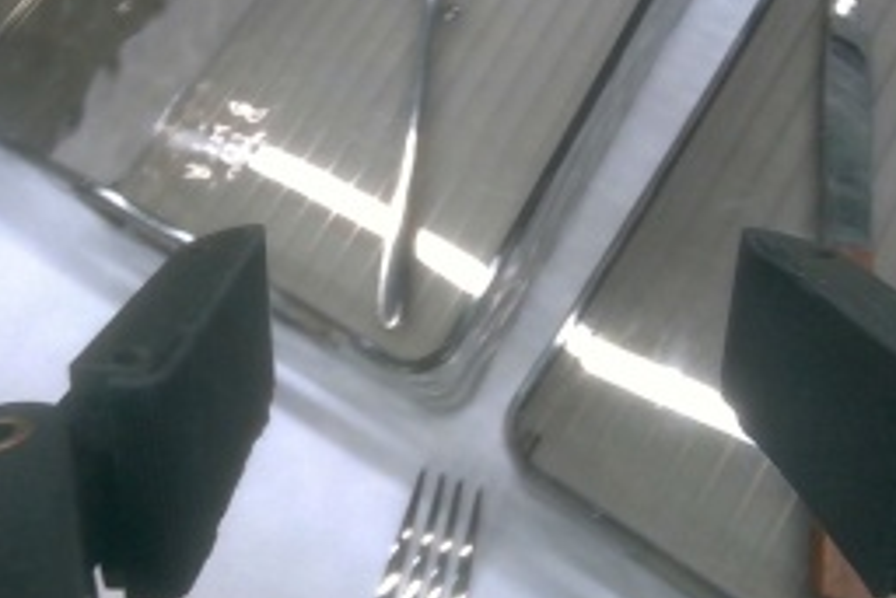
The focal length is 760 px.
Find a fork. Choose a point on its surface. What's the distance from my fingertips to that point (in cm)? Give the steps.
Where the fingertips would meet: pixel (489, 268), depth ≈ 11.2 cm
Fork: pixel (428, 571), depth ≈ 21.6 cm
Ahead = object depth - fingertip depth = 21.6 - 11.2 = 10.4 cm
Right of the fingertips ≈ -0.9 cm
Down from the fingertips ≈ 9.3 cm
Straight-line distance = sqrt(ahead^2 + right^2 + down^2) = sqrt(10.4^2 + (-0.9)^2 + 9.3^2) = 14.0 cm
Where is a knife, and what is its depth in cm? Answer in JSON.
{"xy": [855, 162], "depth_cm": 24.4}
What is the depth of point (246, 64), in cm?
28.7
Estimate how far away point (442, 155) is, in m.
0.264
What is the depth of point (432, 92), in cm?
27.4
